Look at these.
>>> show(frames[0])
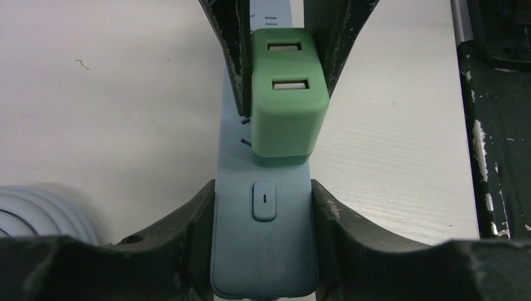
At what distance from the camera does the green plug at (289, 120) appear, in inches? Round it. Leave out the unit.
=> 4
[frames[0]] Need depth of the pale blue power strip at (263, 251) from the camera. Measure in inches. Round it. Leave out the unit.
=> 4
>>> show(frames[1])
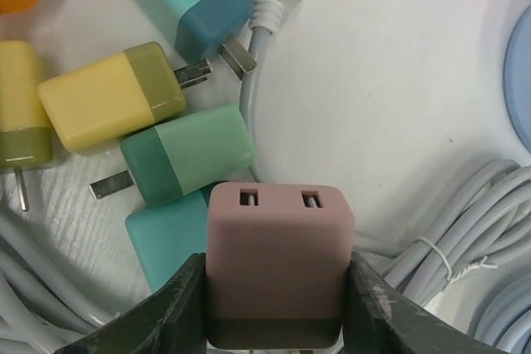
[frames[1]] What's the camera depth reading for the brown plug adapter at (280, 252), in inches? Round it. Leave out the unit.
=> 5
